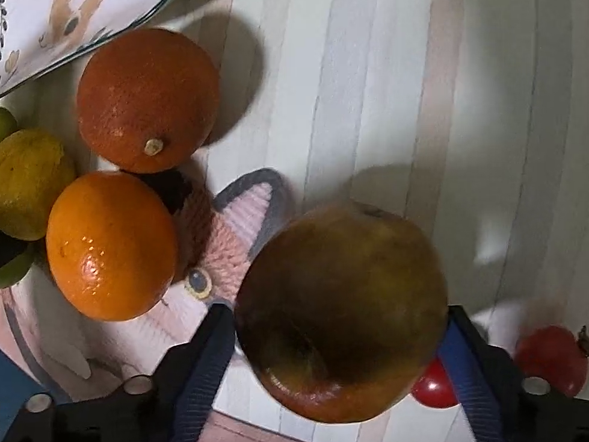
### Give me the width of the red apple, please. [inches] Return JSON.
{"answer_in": 2.2}

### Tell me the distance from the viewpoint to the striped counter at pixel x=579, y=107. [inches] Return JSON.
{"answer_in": 4.4}

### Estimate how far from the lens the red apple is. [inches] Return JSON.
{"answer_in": 3.4}

